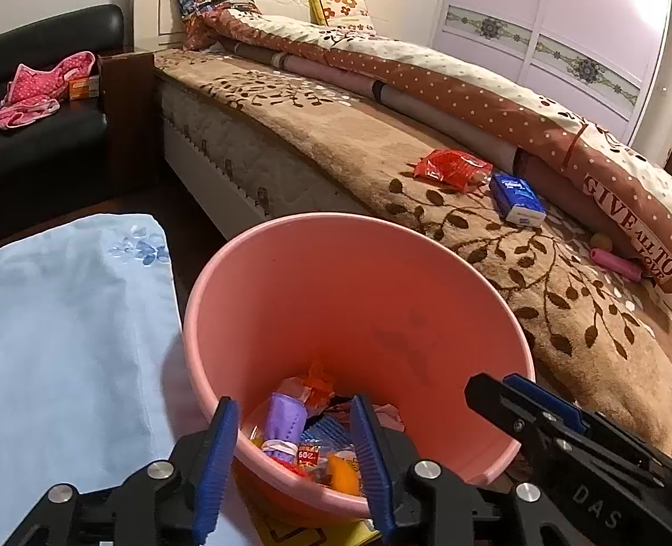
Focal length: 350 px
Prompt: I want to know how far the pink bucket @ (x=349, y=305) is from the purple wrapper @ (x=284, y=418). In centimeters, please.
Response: Straight line: 12.3 centimeters.

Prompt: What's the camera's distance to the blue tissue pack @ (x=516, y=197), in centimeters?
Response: Approximately 37.4 centimeters.

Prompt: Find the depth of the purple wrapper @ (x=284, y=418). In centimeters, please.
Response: Depth: 30.3 centimeters.

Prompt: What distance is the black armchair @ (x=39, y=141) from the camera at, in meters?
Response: Somewhere near 0.757 meters.

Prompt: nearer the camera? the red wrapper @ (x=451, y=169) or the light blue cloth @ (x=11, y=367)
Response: the light blue cloth

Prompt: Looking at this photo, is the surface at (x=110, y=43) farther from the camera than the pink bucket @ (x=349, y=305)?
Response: Yes.

